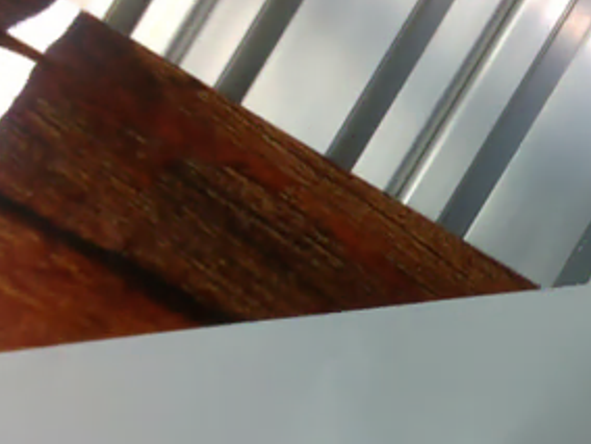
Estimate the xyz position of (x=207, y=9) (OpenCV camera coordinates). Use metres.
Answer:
(-0.026, -0.064, 0.296)

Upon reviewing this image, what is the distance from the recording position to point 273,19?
11.51 inches

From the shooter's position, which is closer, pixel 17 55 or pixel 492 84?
pixel 492 84

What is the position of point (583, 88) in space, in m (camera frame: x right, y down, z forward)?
(0.086, -0.040, 0.274)

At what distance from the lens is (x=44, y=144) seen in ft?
0.99

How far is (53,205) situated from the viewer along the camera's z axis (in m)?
0.30

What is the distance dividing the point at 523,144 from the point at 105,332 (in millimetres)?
138

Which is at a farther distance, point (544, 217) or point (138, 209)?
point (138, 209)

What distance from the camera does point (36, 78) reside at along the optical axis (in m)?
0.30

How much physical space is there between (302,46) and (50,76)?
76 mm

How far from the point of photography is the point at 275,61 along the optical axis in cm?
29.2

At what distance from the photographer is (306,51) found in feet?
0.95

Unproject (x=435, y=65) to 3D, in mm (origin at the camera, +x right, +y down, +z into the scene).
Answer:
(42, -47, 284)

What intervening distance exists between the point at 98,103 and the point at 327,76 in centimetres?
6.9

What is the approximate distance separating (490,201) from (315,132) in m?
0.06

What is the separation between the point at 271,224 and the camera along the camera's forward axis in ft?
0.94

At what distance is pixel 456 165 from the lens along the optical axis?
28.0cm

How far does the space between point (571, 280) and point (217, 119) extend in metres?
0.12

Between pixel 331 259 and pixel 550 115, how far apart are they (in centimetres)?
7.9

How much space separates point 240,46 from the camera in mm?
293
